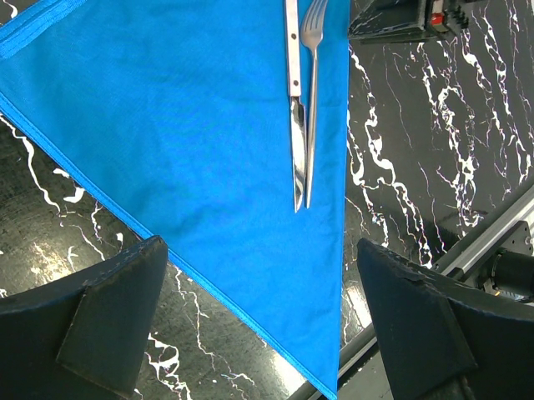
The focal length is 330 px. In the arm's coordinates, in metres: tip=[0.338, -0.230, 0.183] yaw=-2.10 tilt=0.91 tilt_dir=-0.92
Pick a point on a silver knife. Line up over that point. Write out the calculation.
Silver knife: at (297, 114)
Where the gripper would land: (183, 215)
Gap right in the picture ≈ 0.116 m
Gap up in the picture ≈ 0.103 m
Picture right, in the arm's axes = (cos(yaw), sin(yaw)) = (cos(-2.10), sin(-2.10)) = (-0.505, -0.863)
Picture up, in the arm's axes = (-sin(yaw), cos(yaw)) = (0.863, -0.505)
Move = gap right × picture right + gap up × picture up = 0.116 × (-0.505, -0.863) + 0.103 × (0.863, -0.505) = (0.030, -0.152) m
Target = tip + move = (0.338, -0.230) + (0.030, -0.152) = (0.368, -0.382) m
Length of the move = √(0.030² + (-0.152)²) = 0.155 m
Lined up before the move (within 0.02 m)? 0.155 ≥ 0.02, so no
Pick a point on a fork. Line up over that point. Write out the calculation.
Fork: at (314, 20)
Where the gripper would land: (183, 215)
Gap right in the picture ≈ 0.125 m
Gap up in the picture ≈ 0.197 m
Picture right, in the arm's axes = (cos(yaw), sin(yaw)) = (cos(-2.10), sin(-2.10)) = (-0.505, -0.863)
Picture up, in the arm's axes = (-sin(yaw), cos(yaw)) = (0.863, -0.505)
Move = gap right × picture right + gap up × picture up = 0.125 × (-0.505, -0.863) + 0.197 × (0.863, -0.505) = (0.107, -0.207) m
Target = tip + move = (0.338, -0.230) + (0.107, -0.207) = (0.445, -0.437) m
Length of the move = √(0.107² + (-0.207)²) = 0.233 m
Lined up before the move (within 0.02 m)? 0.233 ≥ 0.02, so no
